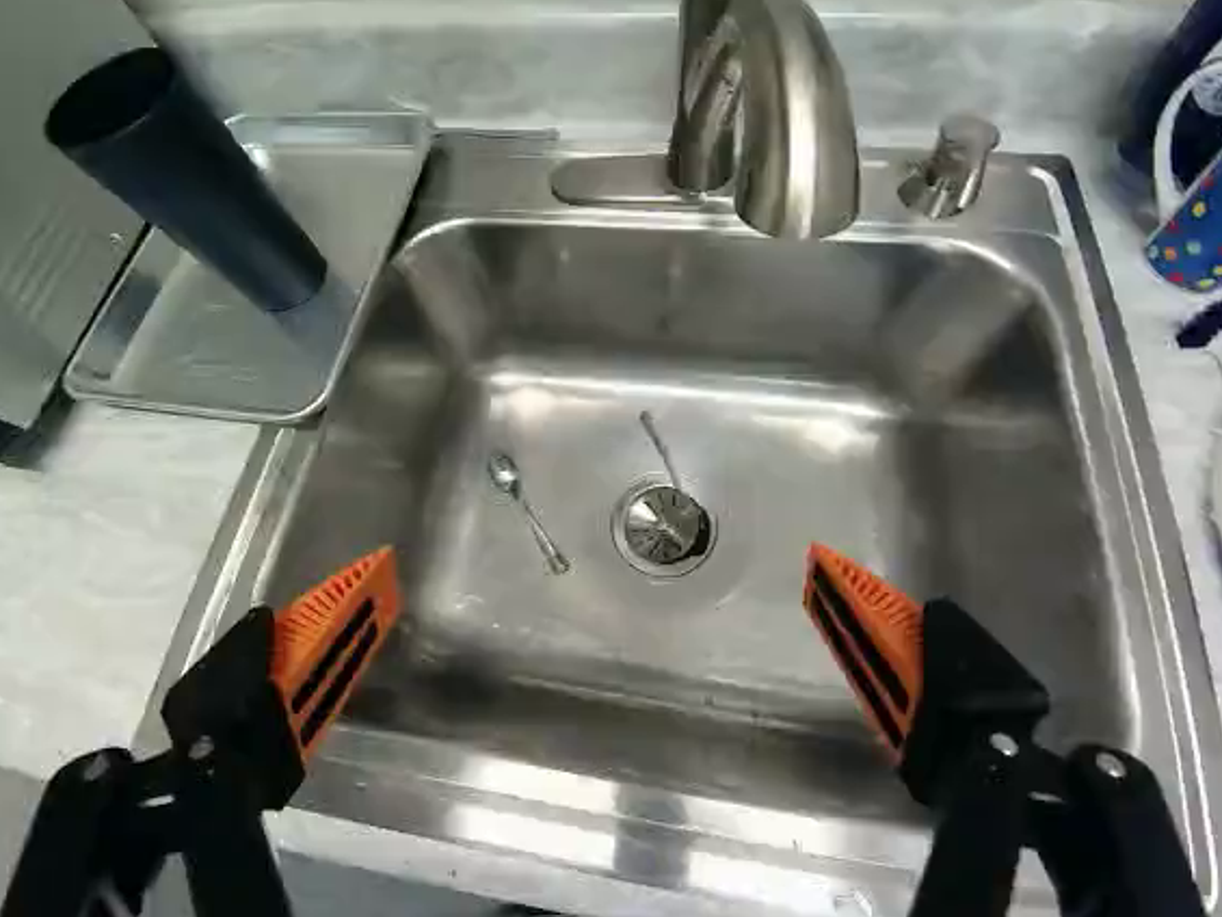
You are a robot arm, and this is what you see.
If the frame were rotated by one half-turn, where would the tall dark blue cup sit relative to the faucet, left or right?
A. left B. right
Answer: B
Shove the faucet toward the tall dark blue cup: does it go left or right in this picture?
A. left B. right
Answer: A
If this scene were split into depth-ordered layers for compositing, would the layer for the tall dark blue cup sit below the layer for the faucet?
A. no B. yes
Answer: B
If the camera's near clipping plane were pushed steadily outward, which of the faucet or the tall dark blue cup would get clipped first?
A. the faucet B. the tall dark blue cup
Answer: A
